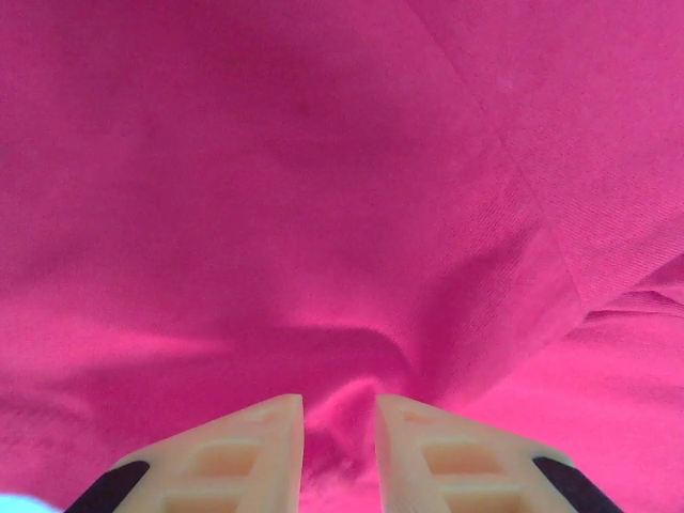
In three-dimensional space, how far apart are the point at [89, 238] and the point at [523, 260]? A rough figure will do. Tell me briefly. Close to 10 centimeters.
the camera and the point at [523, 260] less than 5 centimeters apart? Reply YES or NO. NO
Checking: how far is the point at [339, 222] from my camera right now? A rough figure will do. Tell me briefly. 10 centimeters.
What is the distance between the camera and the point at [589, 120]? A rough figure will do. Tell me briefly. I'd estimate 9 centimeters.
Please tell me the depth of the point at [434, 340] as seen from the camera. A rough figure will do. Tell me briefly. Close to 11 centimeters.
the camera and the point at [39, 271] less than 5.5 centimeters apart? Reply YES or NO. NO
From this vantage point, how far off is the point at [112, 83]? A rough figure will do. Tell me briefly. That's 8 centimeters.
